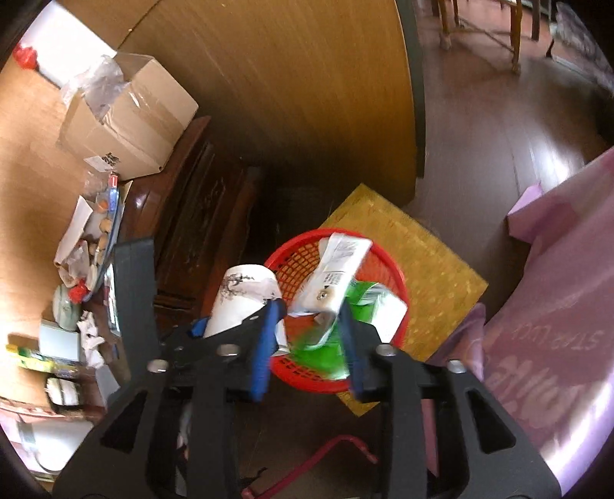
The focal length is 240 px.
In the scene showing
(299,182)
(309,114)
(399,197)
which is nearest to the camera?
(309,114)

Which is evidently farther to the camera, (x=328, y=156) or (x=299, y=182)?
(x=299, y=182)

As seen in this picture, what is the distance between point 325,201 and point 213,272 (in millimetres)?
398

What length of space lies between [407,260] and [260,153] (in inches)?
18.48

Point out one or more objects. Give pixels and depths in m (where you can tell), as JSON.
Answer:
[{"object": "purple-covered table", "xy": [557, 326]}, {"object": "cardboard box", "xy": [127, 127], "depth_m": 0.287}, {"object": "red basket", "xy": [384, 338]}, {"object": "yellow mat", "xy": [434, 276], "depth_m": 0.399}]

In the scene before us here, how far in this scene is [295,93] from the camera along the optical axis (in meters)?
0.38

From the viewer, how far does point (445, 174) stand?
61.3 cm

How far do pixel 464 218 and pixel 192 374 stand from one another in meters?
0.69

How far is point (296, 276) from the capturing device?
381mm

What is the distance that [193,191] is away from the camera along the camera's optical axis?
42.6 centimetres

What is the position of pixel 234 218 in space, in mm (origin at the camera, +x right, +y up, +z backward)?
(-179, 67, -548)

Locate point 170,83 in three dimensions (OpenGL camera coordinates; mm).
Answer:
(-282, 331, -332)

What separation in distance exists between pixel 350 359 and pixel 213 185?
48.4cm

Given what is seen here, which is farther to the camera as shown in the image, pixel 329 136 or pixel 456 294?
pixel 329 136

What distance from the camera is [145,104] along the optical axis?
30.3cm

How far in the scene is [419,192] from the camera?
633mm

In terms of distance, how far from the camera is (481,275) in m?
0.49

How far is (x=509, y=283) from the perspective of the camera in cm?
44.8
